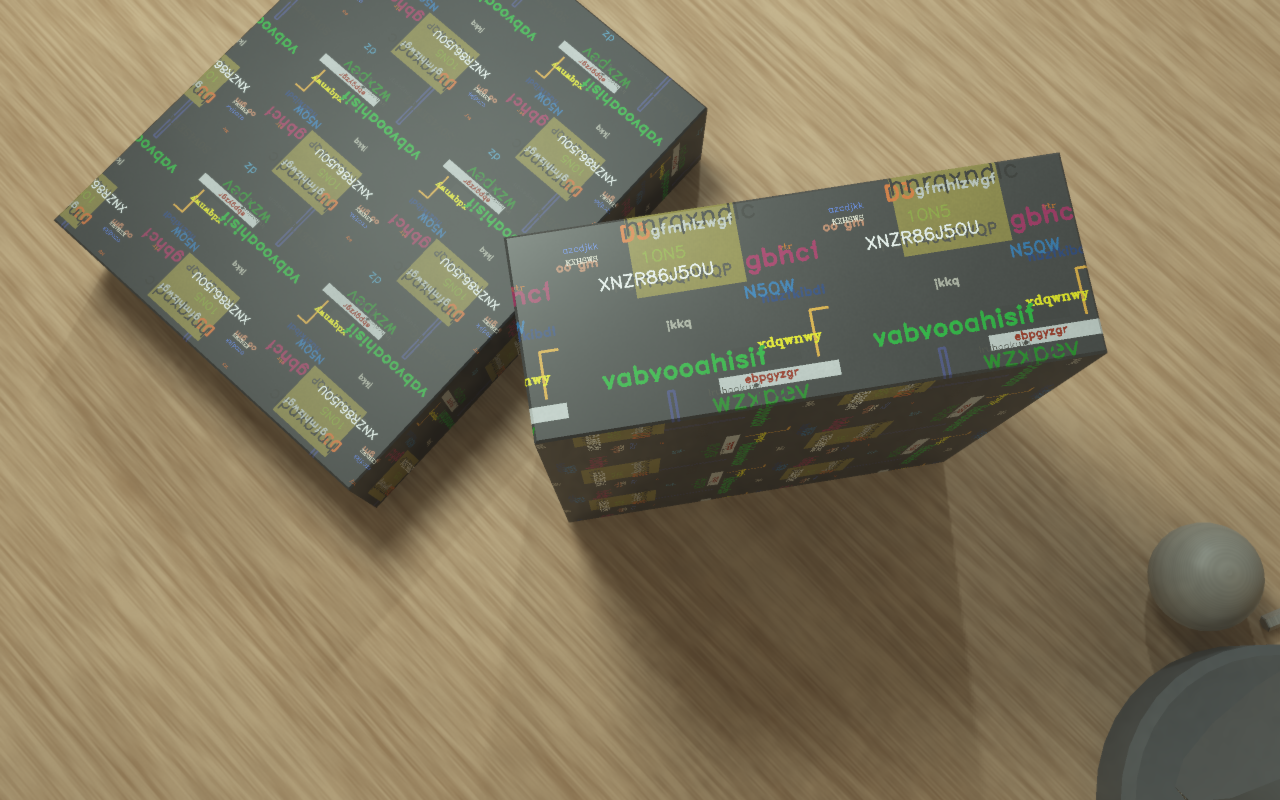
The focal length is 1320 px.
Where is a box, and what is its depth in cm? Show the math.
Position in the image: (798, 333)
Edge pixels: (525, 381), (1093, 294)
Size in the image = √((1093 − 525)² + (381 − 294)²) = 575 px
Real size ≈ 15.8 cm
Depth = focal length × real size ÷ size in the image = 1320 × 15.8 ÷ 575 = 36.3 cm
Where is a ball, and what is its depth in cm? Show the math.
Position in the image: (1206, 576)
Edge pixels: (1206, 522), (1206, 630)
Size in the image = 630 − 522 = 108 px
Real size ≈ 4.2 cm
Depth = focal length × real size ÷ size in the image = 1320 × 4.2 ÷ 108 = 51.3 cm
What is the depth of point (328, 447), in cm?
49.6
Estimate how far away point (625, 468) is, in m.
0.424
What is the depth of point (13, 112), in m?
0.581
